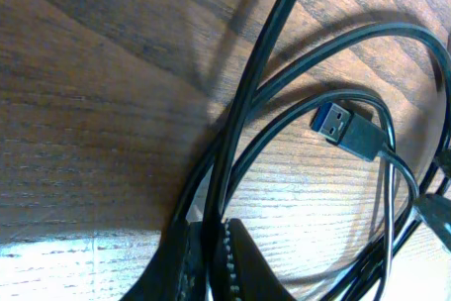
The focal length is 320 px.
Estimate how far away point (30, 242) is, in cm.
7.6
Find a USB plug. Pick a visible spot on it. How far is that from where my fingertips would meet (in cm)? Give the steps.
Where the fingertips would meet: pixel (206, 237), depth: about 9.5 cm
USB plug: pixel (348, 131), depth: about 11.9 cm
Forward = object depth - fingertip depth = 11.9 - 9.5 = 2.4 cm
Right of the fingertips: about 5.3 cm
Down from the fingertips: about -3.1 cm
Total distance = sqrt(forward^2 + right^2 + down^2) = sqrt(2.4^2 + 5.3^2 + (-3.1)^2) = 6.6 cm
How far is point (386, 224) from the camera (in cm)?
18.2
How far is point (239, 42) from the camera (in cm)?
8.7
